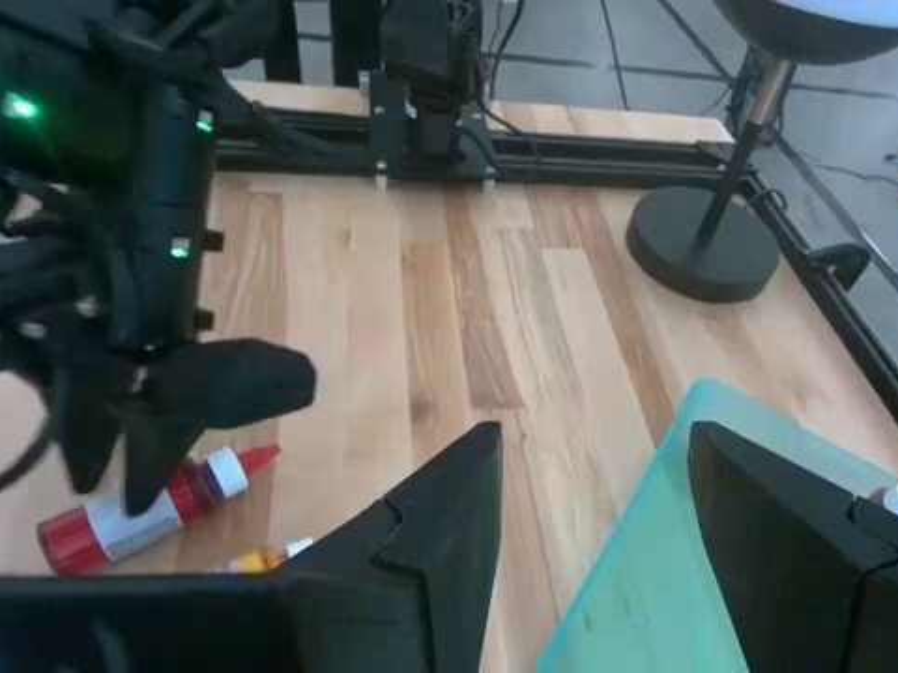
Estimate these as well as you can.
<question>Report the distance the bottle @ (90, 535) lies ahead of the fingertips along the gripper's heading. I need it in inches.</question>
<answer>6.2 in</answer>
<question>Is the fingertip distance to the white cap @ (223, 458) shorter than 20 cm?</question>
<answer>no</answer>
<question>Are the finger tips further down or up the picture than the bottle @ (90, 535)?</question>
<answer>up</answer>
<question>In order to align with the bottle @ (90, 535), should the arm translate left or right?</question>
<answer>left</answer>
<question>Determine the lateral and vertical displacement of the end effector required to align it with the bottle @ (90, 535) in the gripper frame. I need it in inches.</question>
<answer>left by 9.5 in, then down by 5.8 in</answer>
